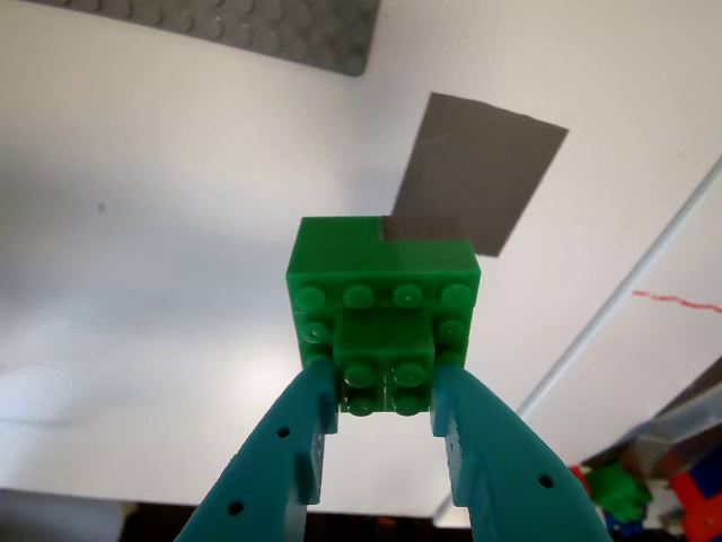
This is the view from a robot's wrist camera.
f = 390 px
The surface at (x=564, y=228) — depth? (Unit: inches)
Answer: Roughly 5.8 in from the viewpoint.
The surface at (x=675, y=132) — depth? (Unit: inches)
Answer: Roughly 5.0 in from the viewpoint.
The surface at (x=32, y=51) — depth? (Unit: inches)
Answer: Roughly 4.2 in from the viewpoint.
